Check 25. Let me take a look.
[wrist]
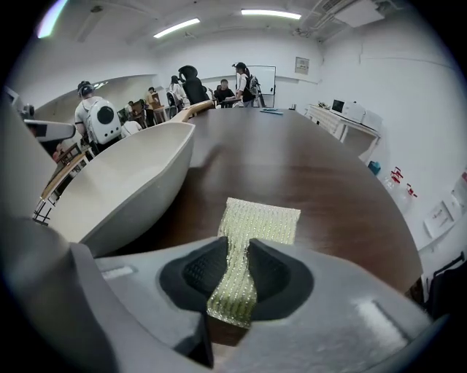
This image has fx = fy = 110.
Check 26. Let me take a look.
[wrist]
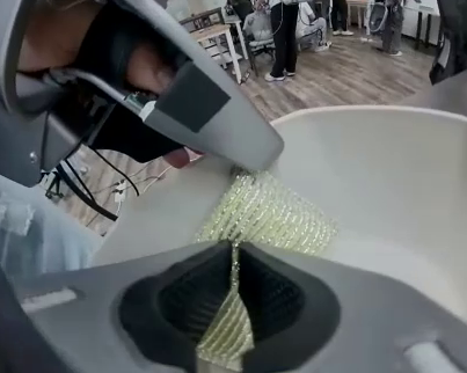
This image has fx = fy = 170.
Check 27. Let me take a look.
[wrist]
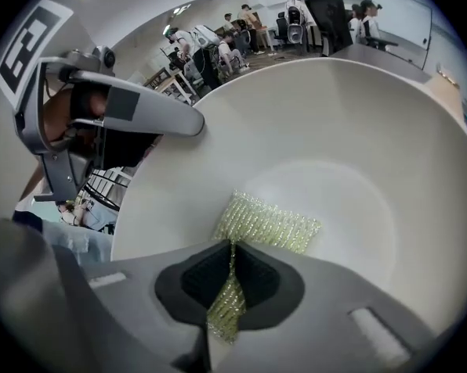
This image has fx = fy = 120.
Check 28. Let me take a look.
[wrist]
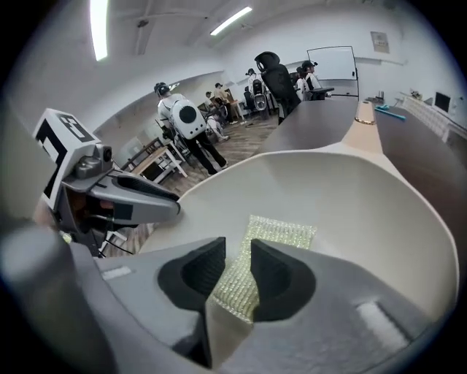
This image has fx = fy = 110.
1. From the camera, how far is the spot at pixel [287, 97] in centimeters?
87 centimeters.
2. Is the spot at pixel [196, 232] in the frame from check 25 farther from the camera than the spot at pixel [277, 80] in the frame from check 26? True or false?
False.
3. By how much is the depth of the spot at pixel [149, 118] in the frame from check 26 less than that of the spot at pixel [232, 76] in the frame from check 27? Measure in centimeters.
207 centimeters.
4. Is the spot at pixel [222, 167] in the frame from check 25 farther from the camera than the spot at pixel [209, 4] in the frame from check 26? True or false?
False.
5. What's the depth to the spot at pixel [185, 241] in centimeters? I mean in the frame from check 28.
14 centimeters.
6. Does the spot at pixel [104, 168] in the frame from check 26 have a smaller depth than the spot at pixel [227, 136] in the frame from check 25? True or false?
False.
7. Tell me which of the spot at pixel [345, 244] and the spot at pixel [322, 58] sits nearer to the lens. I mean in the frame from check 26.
The spot at pixel [345, 244].
